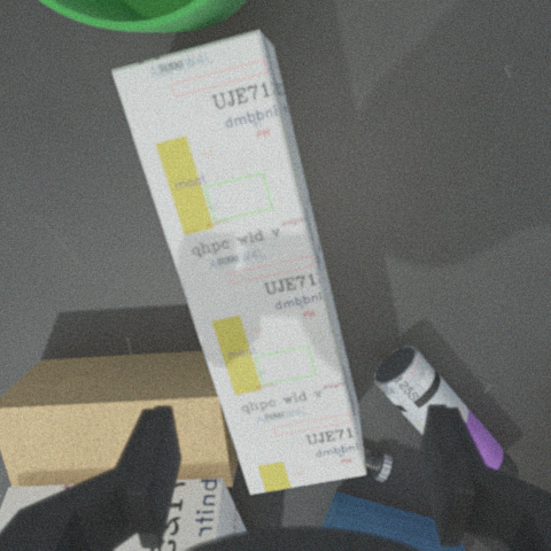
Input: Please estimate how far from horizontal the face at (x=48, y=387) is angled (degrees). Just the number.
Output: 90
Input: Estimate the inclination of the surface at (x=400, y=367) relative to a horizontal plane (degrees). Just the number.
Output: 89
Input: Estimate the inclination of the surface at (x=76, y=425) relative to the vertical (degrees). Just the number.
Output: 90
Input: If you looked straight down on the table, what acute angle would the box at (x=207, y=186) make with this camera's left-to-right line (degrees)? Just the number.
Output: 76
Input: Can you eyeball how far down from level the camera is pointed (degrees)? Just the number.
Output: 71
